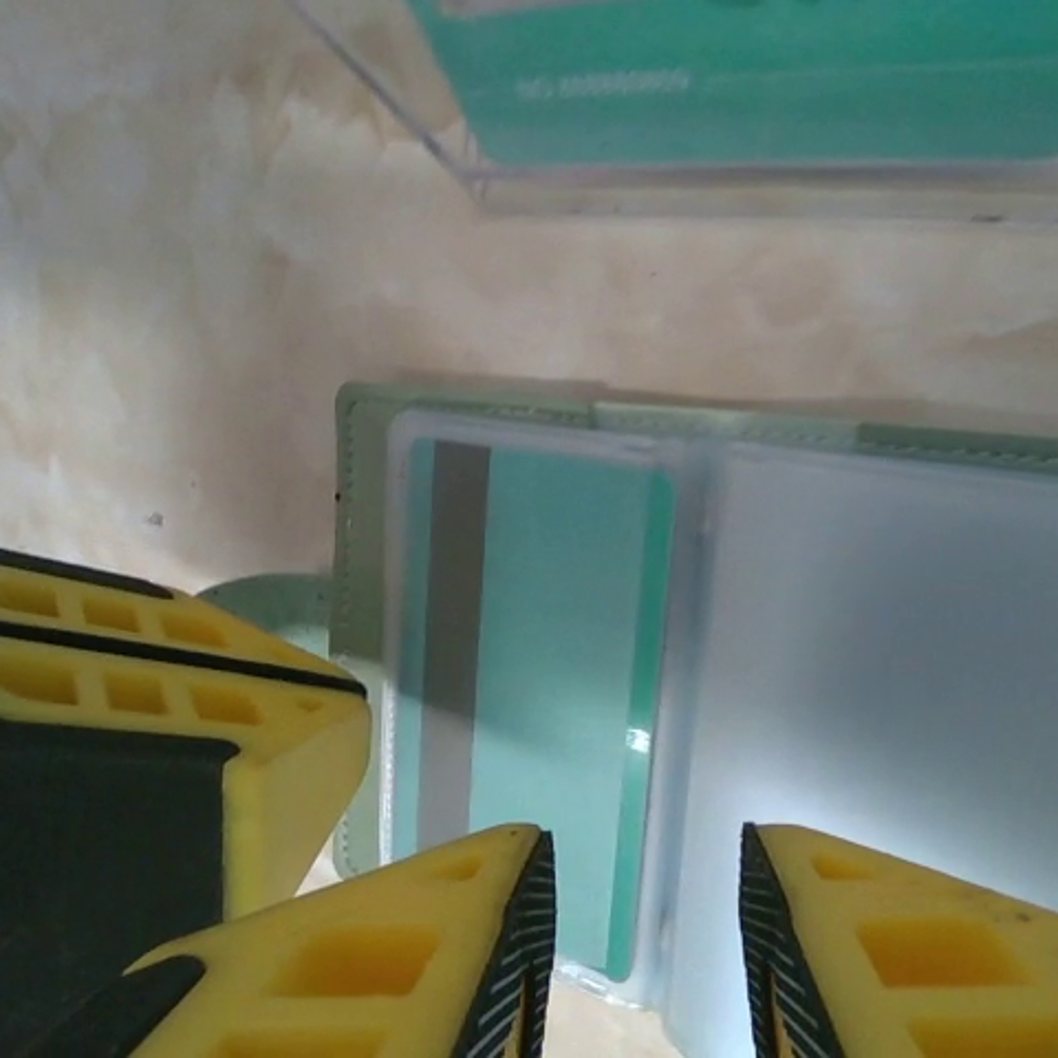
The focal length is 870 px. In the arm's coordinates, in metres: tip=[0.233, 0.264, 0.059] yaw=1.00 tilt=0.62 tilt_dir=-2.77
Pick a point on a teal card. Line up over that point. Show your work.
Teal card: pixel (774, 87)
Spot straight below the gripper: (782, 755)
Offset right in the picture ≈ 0.002 m
Offset up in the picture ≈ 0.090 m
Picture right, in the arm's axes = (cos(yaw), sin(yaw)) = (cos(1.00), sin(1.00)) = (0.540, 0.841)
Picture up, in the arm's axes = (-sin(yaw), cos(yaw)) = (-0.841, 0.540)
Move = offset right * picture right + offset up * picture up = 0.002 * (0.540, 0.841) + 0.090 * (-0.841, 0.540) = (-0.075, 0.050) m
Goal = tip + move = (0.233, 0.264) + (-0.075, 0.050) = (0.158, 0.314) m
Length of the move = sqrt((-0.075)^2 + 0.050^2) = 0.090 m
Lined up to begin with (within 0.02 m)? 0.090 >= 0.02, so no
